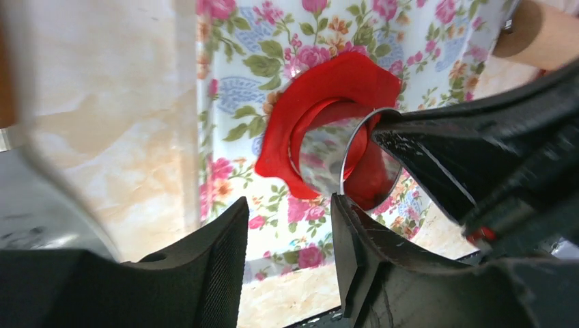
Taking x to grow rightward, would the offset dx = x_centre - x_object for the floral tray seen at <427, 37> be negative or positive? Answer: negative
To line up the gripper with the wooden rolling pin seen at <539, 44>, which way, right or left, should the gripper be moved in the camera's view? Answer: right
Which half of the photo should I crop off to remove the part of the floral tray seen at <427, 37>, right or left? Answer: right
To bring the wooden rolling pin seen at <539, 44> and the gripper together by moving only the wooden rolling pin seen at <539, 44>, which way should it go in the camera view: right or left? Answer: left
